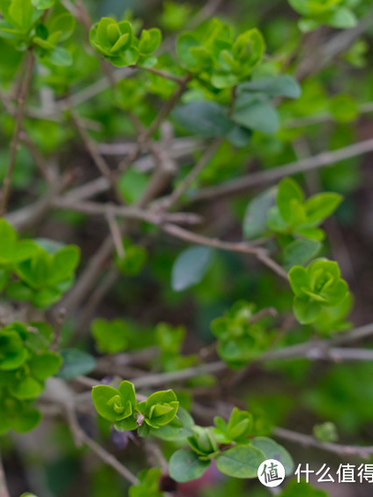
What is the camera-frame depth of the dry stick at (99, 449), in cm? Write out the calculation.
Opposite edges: (64, 406), (133, 484)
True size across the line of sight ≈ 4.1 cm
Apparent size = √((133 - 64)² + (484 - 406)²) = 104 px
Focal length ≈ 2770 px
Depth = focal length × true size / apparent size = 2770 × 4.1 / 104 = 109.2 cm
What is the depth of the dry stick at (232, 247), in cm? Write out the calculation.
Opposite edges: (161, 224), (287, 273)
True size across the line of sight ≈ 5.3 cm
Apparent size = √((287 - 161)² + (273 - 224)²) = 135 px
Depth = focal length × true size / apparent size = 2770 × 5.3 / 135 = 108.7 cm
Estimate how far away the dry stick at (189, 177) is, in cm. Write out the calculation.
Opposite edges: (223, 140), (156, 209)
True size across the line of sight ≈ 3.8 cm
Apparent size = √((223 - 156)² + (209 - 140)²) = 96 px
Depth = focal length × true size / apparent size = 2770 × 3.8 / 96 = 109.6 cm
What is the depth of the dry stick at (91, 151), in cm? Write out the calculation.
Opposite edges: (70, 108), (113, 185)
True size across the line of sight ≈ 3.6 cm
Apparent size = √((113 - 70)² + (185 - 108)²) = 88 px
Depth = focal length × true size / apparent size = 2770 × 3.6 / 88 = 113.3 cm
